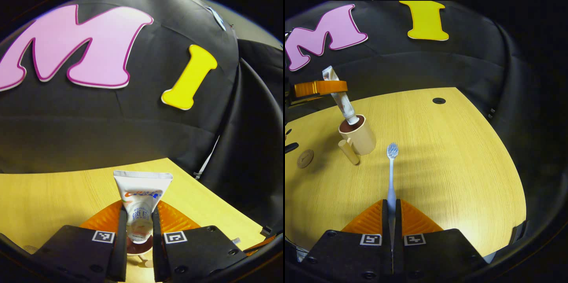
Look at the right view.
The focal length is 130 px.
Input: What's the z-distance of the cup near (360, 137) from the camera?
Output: The cup near (360, 137) sits about 27.6 centimetres away.
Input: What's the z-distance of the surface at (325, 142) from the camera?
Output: The surface at (325, 142) sits about 35.3 centimetres away.
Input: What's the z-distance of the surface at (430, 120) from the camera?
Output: The surface at (430, 120) sits about 41.4 centimetres away.
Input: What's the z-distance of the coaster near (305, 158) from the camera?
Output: The coaster near (305, 158) sits about 29.3 centimetres away.
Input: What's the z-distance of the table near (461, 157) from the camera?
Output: The table near (461, 157) sits about 31.5 centimetres away.
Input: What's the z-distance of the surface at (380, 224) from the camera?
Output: The surface at (380, 224) sits about 7.5 centimetres away.
